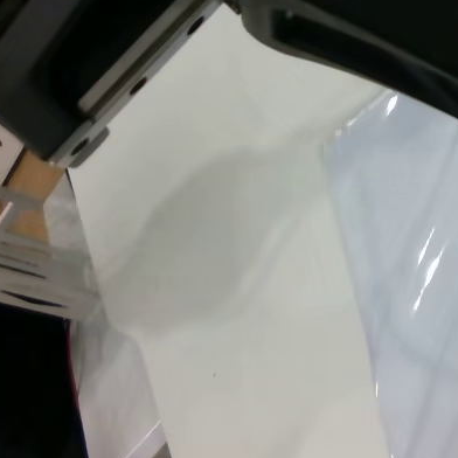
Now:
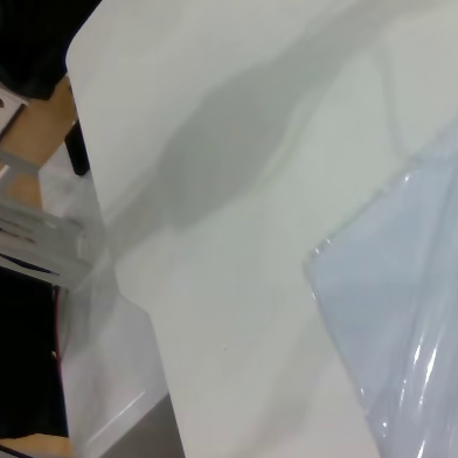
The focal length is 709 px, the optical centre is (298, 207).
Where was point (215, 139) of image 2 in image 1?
[194, 153]
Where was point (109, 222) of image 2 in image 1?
[96, 249]
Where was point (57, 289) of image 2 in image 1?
[69, 322]
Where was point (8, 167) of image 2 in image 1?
[12, 204]
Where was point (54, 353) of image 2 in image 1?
[71, 386]
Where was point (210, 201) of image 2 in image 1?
[193, 217]
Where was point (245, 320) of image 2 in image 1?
[235, 339]
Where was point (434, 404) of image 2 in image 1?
[431, 413]
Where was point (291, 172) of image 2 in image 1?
[270, 179]
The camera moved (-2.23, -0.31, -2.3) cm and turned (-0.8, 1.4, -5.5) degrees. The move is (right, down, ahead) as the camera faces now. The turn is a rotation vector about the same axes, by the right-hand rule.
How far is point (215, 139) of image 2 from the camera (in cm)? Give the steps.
Match in image 1: (194, 153)
Lens distortion: small
Without the rotation = (194, 153) rotated by (0.8, -1.4, 5.5) degrees = (182, 132)
Shift in x = 182 - 215 = -33 px
Pixels from centre = 182 - 298 = -116 px
Depth = (focal length * move right - pixels from centre * move ahead) / shift = (709 * (-2.23) - (-116) * (-2.3)) / (-33) = (-1581.07 - 266.8) / (-33) = -1847.87 / (-33) = 56.0 cm
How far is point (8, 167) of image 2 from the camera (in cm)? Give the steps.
Match in image 1: (12, 204)
Lens distortion: small
Without the rotation = (12, 204) rotated by (0.8, -1.4, 5.5) degrees = (-6, 166)
Shift in x = -6 - 8 = -14 px
Pixels from centre = -6 - 298 = -304 px
Depth = (focal length * move right - pixels from centre * move ahead) / shift = (709 * (-2.23) - (-304) * (-2.3)) / (-14) = (-1581.07 - 699.2) / (-14) = -2280.27 / (-14) = 162.9 cm
